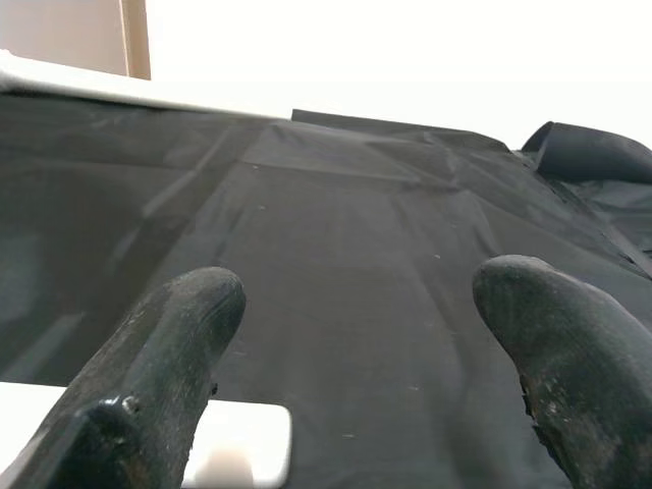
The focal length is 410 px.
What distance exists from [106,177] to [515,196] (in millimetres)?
383

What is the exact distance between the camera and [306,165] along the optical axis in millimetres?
405

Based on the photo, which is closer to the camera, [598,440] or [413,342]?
[598,440]

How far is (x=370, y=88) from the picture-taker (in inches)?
22.24

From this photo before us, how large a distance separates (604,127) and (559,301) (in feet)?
1.951

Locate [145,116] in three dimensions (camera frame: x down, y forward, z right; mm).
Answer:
(-136, 457, -203)

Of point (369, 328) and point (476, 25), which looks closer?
point (369, 328)

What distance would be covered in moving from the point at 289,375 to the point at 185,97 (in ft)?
1.333

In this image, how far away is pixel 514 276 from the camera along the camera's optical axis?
3.41 inches

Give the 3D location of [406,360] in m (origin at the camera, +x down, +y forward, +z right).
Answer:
(0.063, 0.214, 0.041)

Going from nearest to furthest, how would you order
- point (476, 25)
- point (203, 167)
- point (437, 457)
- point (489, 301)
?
point (489, 301)
point (437, 457)
point (203, 167)
point (476, 25)

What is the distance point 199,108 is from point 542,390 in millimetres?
499

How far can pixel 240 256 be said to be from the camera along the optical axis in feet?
0.877

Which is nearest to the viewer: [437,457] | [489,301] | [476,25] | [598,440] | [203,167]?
[598,440]

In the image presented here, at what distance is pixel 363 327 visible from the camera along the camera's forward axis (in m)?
0.229

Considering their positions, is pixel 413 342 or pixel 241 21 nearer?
pixel 413 342

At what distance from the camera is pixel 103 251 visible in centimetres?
24.9

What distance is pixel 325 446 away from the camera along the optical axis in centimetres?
16.5

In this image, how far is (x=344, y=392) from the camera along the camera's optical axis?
7.49 inches

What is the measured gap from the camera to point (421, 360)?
0.216 meters

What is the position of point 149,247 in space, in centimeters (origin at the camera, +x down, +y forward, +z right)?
(0.5, 25.9, -11.2)

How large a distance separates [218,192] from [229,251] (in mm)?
86

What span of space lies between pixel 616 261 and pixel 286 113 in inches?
16.71
